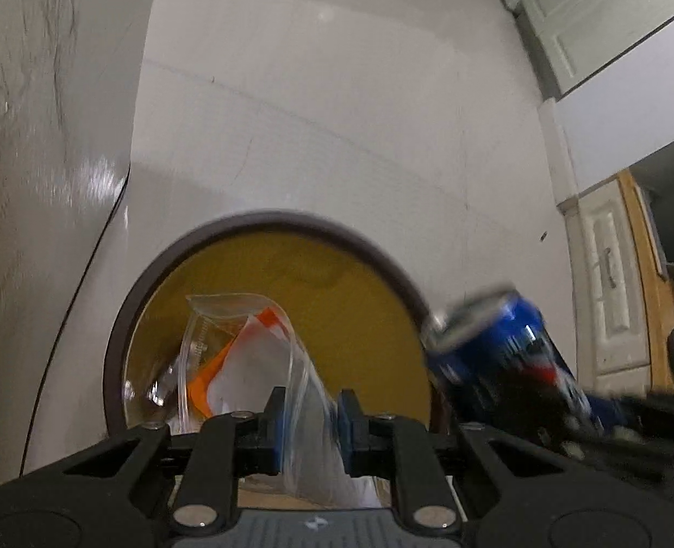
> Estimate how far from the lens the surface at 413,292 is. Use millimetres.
318 mm
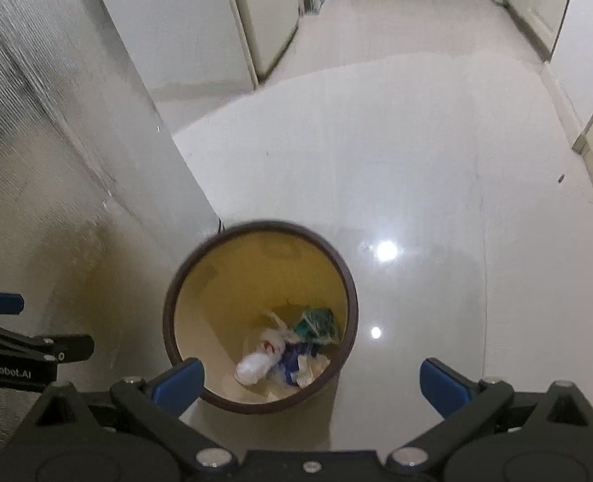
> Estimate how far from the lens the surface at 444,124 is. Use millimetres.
867 mm
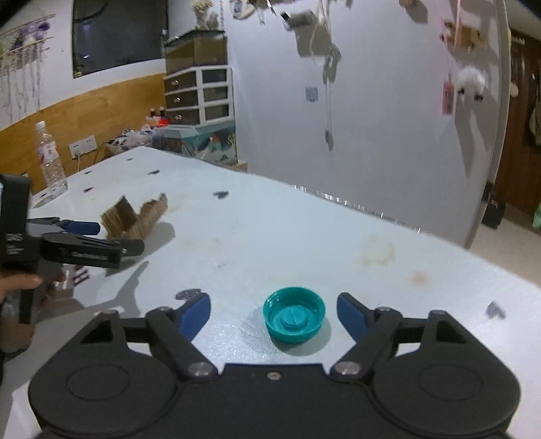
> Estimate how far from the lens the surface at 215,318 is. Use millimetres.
208 mm
